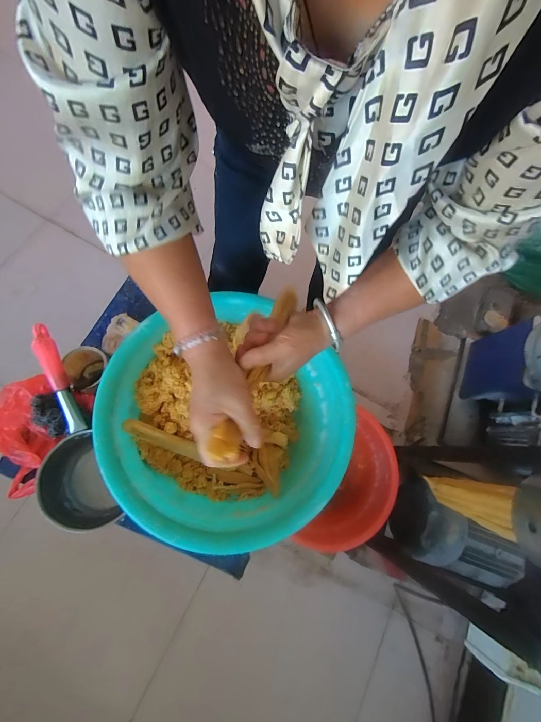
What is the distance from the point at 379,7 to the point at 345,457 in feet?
1.66

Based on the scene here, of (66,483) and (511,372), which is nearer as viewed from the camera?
(66,483)

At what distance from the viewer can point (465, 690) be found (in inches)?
39.81

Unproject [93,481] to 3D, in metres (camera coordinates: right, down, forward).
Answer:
(-0.351, 0.239, 0.597)

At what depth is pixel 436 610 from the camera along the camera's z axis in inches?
42.40

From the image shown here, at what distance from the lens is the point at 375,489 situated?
1000 millimetres

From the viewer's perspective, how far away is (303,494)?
519mm

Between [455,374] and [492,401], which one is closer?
[492,401]

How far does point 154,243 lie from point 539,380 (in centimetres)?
116.4

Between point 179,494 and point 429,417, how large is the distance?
1.07m

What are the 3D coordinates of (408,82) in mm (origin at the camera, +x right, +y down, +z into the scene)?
(70, -142, 154)

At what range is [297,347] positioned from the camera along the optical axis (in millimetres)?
337

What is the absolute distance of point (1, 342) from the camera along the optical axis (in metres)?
1.32

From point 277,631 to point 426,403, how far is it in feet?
3.32

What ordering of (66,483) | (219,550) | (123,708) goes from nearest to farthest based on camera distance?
(219,550) → (66,483) → (123,708)

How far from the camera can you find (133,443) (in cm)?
53.6

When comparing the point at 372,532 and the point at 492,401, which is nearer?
the point at 372,532

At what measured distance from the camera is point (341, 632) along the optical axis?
1.03m

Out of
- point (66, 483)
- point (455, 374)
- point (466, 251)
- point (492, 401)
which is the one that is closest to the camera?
point (466, 251)

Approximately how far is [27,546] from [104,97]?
129.9 centimetres

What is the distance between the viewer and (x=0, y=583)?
95.2cm

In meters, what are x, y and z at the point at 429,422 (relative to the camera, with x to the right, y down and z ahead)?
(0.652, 0.252, 1.233)

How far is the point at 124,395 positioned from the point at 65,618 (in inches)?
39.28
